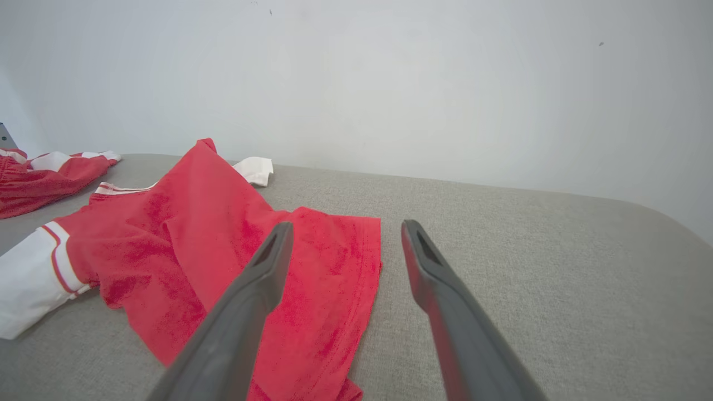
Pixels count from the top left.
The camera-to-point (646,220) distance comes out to 342 millimetres.
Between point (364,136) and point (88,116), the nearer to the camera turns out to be point (364,136).
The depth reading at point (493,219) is 325 millimetres.
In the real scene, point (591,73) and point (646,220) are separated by 263 millimetres, point to point.
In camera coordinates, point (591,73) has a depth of 437 millimetres.
